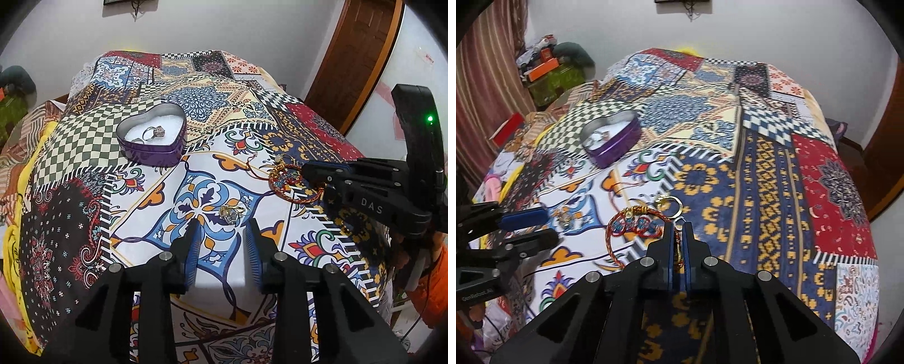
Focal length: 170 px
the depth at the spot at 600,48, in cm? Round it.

112 centimetres

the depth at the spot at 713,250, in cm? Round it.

11 centimetres

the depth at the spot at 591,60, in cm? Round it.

120 centimetres

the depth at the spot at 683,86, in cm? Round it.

47 centimetres

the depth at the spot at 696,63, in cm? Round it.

60 centimetres

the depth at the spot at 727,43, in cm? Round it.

94 centimetres

